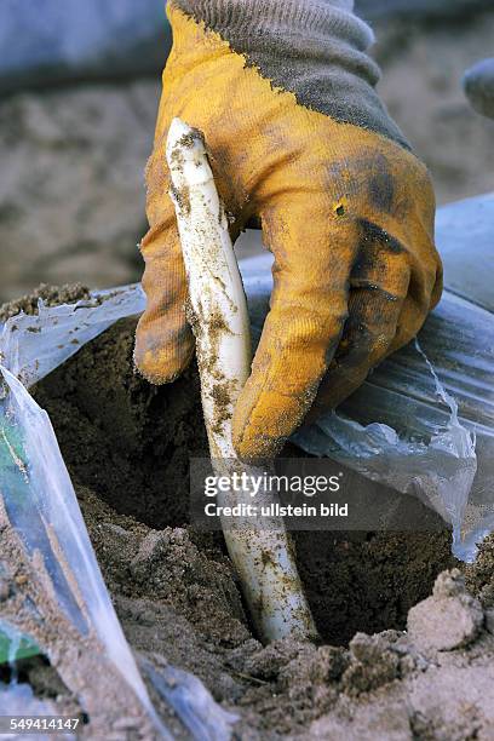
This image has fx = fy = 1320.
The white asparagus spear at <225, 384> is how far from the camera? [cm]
50.3 centimeters.
